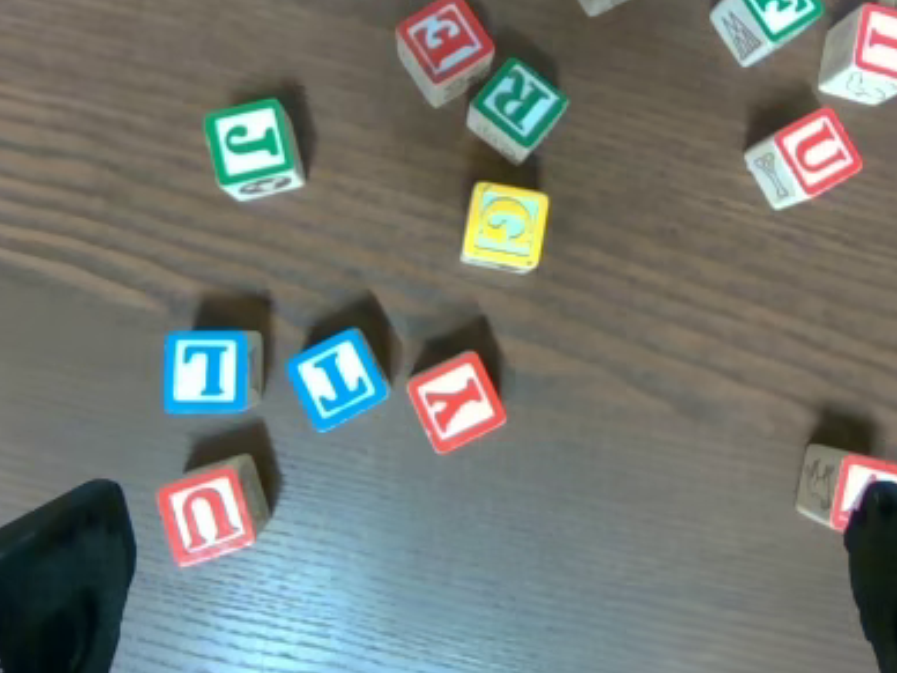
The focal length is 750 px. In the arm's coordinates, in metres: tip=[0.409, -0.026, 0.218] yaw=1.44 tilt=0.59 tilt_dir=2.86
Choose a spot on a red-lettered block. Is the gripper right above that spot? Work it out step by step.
Red-lettered block: pixel (456, 398)
Where the gripper would land: (429, 413)
Offset right in the image ≈ 0.010 m
Offset up in the image ≈ 0.005 m
Image right, in the arm's axes = (cos(yaw), sin(yaw)) = (cos(1.44), sin(1.44)) = (0.130, 0.991)
Image up, in the arm's axes = (-sin(yaw), cos(yaw)) = (-0.991, 0.130)
Move = offset right × image right + offset up × image up = 0.010 × (0.130, 0.991) + 0.005 × (-0.991, 0.130) = (-0.004, 0.011) m
New position = tip + move = (0.409, -0.026) + (-0.004, 0.011) = (0.405, -0.015) m
Distance to move = √((-0.004)² + 0.011²) = 0.012 m
Lined up (within 0.02 m)? 0.012 < 0.02, so yes
